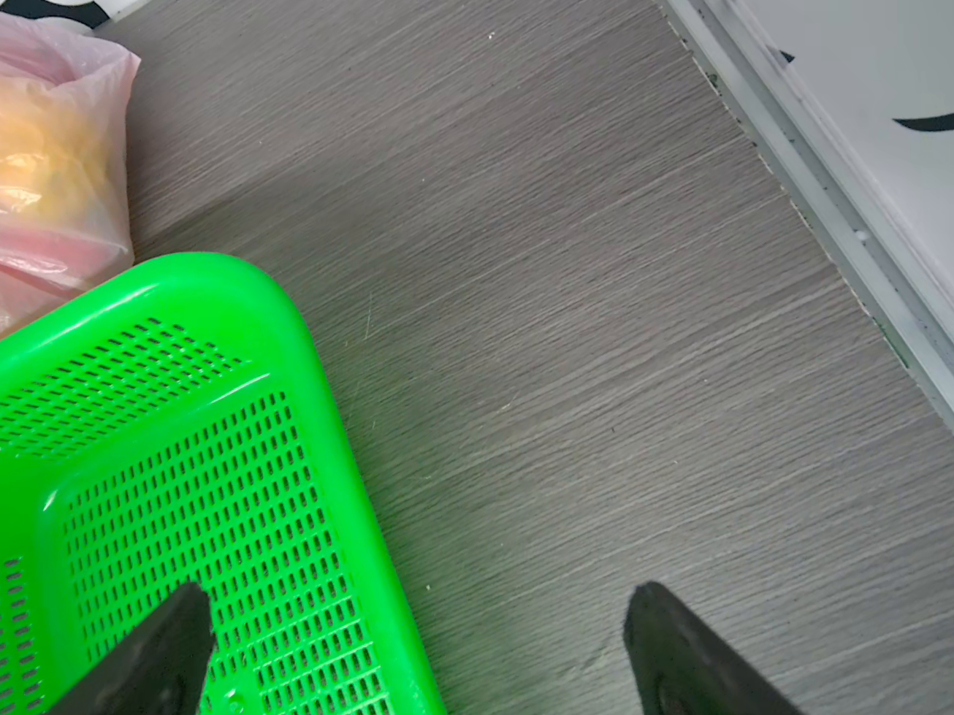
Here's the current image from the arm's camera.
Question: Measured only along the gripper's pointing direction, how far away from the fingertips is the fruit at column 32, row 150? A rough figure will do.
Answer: Roughly 9 in ahead of the tips.

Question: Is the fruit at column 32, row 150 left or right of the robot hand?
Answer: Pretty sure it's left.

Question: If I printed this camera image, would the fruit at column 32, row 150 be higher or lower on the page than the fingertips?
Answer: In the camera image, the fruit at column 32, row 150 appears higher than the fingertips.

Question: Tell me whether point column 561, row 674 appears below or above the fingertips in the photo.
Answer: In the photo, point column 561, row 674 is below the fingertips.

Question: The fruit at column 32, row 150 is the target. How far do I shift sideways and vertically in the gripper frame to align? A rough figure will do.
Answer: The gripper should go 9 in to the left and 2 in up.

